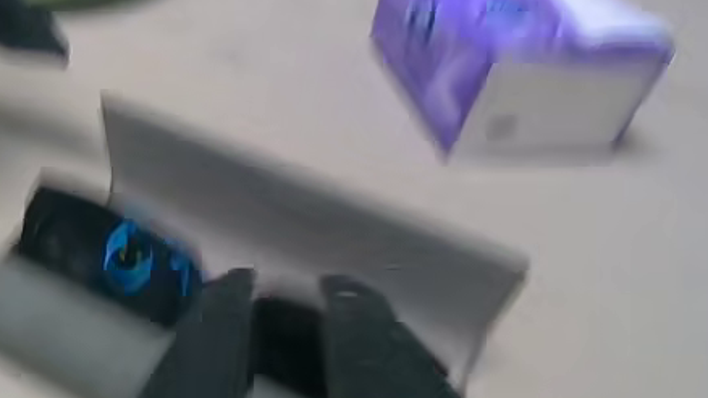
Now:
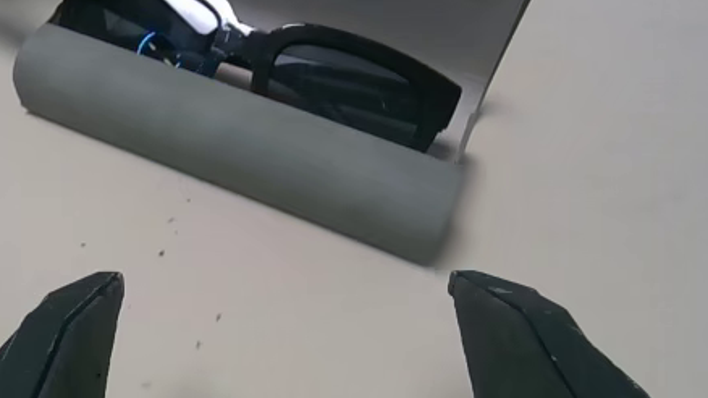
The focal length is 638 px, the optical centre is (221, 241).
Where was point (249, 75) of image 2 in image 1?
hidden
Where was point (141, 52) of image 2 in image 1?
[101, 297]
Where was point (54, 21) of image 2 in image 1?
[12, 254]
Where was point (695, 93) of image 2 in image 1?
[707, 346]
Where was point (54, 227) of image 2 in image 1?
out of view
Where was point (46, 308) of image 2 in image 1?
on the gripper
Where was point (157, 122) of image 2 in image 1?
[111, 385]
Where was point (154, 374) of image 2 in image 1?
out of view
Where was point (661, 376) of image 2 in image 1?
out of view
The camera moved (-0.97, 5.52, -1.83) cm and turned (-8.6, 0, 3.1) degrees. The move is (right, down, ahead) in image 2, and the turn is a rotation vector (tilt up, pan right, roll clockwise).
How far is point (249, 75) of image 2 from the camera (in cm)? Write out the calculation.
Same point in image 1: hidden, so can't triangulate
Depth ≈ 21.2 cm
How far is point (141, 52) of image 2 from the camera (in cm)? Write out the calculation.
Same point in image 1: (101, 297)
Lens distortion: small
Without the rotation = (101, 297) rotated by (8.6, 0, -3.1) degrees = (102, 207)
Disparity in y = 207 − 52 = 155 px
Pixels from centre = 207 − 241 = -34 px
Depth = (focal length × move down − pixels from centre × move ahead) / disparity = (638 × 5.52 − (-34) × (-1.83)) / 155 = (3521.76 − 62.22) / 155 = 3459.54 / 155 = 22.3 cm
